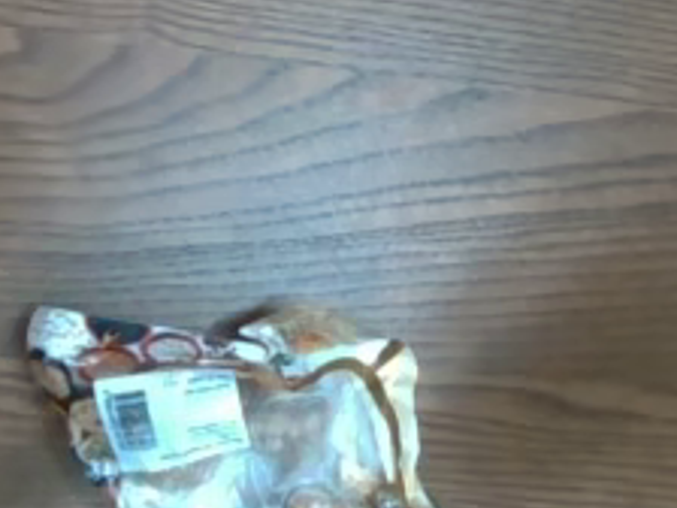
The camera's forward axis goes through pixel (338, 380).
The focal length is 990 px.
**Question:** Please state where the white barcode label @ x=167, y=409 is relative to the camera as three numbers (x, y, z) in cm, using axes x right, y down, z forward.
**Answer:** (-6.0, 1.0, 34.6)

